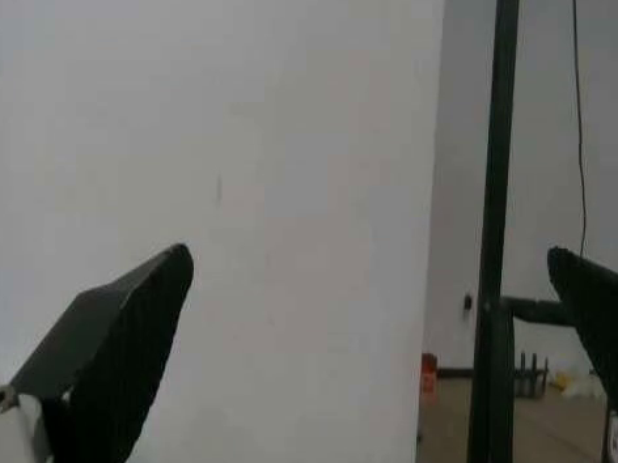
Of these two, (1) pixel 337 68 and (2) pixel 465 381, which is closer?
(1) pixel 337 68

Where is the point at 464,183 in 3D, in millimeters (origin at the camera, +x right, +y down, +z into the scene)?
(948, -219, 2587)

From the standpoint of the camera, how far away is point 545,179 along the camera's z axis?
2384 millimetres

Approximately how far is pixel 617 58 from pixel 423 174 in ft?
8.71

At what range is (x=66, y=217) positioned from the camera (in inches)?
16.31

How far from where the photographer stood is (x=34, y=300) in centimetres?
40.8

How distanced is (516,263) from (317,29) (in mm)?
2243

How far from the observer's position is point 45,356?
0.08 m

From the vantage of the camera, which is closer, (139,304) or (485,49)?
(139,304)

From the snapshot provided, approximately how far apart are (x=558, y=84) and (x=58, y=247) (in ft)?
8.78

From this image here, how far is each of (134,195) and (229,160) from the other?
0.319ft

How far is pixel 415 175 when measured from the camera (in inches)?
19.39

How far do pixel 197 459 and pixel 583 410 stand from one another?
2.58m

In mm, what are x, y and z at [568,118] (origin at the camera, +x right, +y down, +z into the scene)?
(1494, -489, 2407)

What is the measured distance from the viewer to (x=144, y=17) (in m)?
0.43

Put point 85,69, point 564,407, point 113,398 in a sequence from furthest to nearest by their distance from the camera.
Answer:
1. point 564,407
2. point 85,69
3. point 113,398

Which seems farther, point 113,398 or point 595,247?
point 595,247

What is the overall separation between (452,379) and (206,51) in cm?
267.1

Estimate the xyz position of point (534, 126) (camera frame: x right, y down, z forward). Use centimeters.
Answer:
(127.7, -44.7, 237.9)

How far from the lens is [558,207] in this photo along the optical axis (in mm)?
2391

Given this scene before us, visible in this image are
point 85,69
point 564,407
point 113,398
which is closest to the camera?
point 113,398

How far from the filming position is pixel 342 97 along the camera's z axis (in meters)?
0.47

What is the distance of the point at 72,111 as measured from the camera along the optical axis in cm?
41.6
